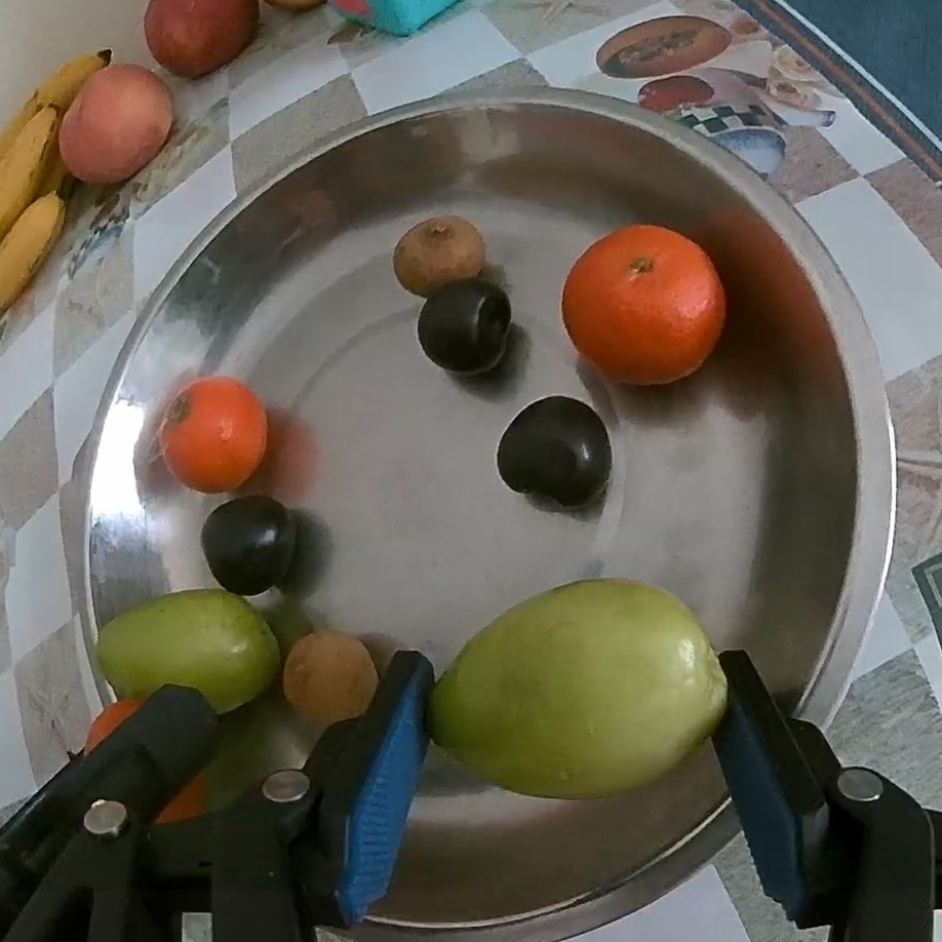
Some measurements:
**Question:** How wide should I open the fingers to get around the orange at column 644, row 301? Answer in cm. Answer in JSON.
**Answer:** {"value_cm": 3.9}

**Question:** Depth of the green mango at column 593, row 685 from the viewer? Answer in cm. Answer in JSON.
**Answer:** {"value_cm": 9.9}

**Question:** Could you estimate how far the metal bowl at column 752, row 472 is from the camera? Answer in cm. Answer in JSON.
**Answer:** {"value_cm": 14.9}

